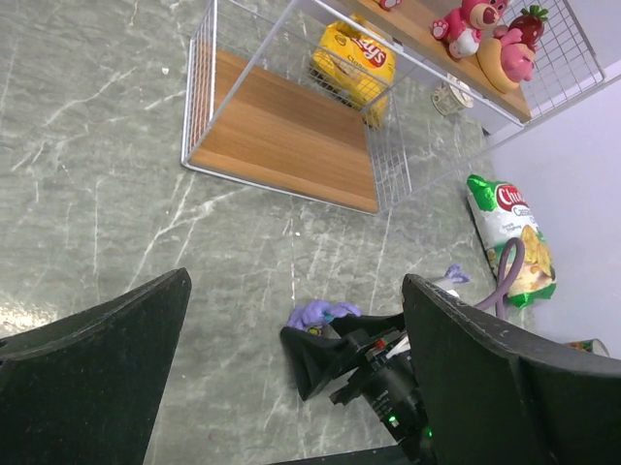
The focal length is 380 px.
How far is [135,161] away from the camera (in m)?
0.397

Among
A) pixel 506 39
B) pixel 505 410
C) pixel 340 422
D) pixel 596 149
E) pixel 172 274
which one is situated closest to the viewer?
pixel 505 410

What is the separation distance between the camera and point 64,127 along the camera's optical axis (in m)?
0.367

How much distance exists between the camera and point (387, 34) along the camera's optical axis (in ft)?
0.992

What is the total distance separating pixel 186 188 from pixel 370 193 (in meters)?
0.284

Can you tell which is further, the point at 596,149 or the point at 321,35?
the point at 596,149

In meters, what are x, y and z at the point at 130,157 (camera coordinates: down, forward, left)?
(-0.081, 0.396, 0.187)

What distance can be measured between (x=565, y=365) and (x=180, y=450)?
1.151 feet

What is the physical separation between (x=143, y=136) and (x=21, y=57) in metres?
0.127

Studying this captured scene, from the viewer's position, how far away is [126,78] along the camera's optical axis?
426mm

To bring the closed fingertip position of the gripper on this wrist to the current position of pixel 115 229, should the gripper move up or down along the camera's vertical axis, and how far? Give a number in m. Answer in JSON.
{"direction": "up", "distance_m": 0.023}

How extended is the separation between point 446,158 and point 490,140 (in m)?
0.291

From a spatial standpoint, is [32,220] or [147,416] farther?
[32,220]

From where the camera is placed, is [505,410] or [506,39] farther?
[506,39]

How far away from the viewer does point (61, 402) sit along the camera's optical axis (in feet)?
0.245

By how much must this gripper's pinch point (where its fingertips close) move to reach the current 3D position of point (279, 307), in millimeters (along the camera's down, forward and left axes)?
(66, 288, 28)

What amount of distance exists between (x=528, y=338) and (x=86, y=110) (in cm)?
43.7

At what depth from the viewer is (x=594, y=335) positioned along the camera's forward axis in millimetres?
732

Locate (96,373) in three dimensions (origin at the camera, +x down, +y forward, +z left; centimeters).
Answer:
(3.2, 8.7, 4.9)

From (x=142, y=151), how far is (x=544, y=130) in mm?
895

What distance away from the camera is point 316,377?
363 millimetres

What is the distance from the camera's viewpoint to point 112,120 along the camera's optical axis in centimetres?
39.8

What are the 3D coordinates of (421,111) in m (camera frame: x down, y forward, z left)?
(-0.264, 0.812, -0.241)

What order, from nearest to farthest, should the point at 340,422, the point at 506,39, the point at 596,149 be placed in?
1. the point at 506,39
2. the point at 340,422
3. the point at 596,149

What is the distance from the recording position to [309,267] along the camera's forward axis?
1.581 feet

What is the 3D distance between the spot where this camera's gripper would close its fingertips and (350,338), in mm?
195

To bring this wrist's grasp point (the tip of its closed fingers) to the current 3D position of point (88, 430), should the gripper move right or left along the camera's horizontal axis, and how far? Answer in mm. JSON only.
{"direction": "left", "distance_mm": 43}
